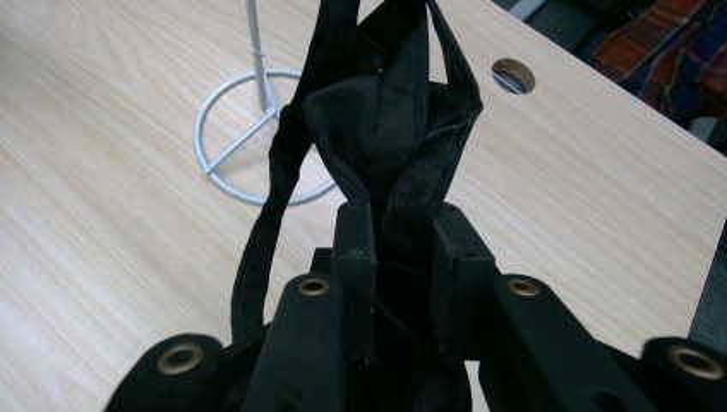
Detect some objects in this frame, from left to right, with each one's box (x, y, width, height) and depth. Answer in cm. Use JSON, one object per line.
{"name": "white wire stand", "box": [194, 0, 140, 204], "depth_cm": 30.3}
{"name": "plaid cloth", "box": [586, 0, 141, 122], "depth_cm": 82.9}

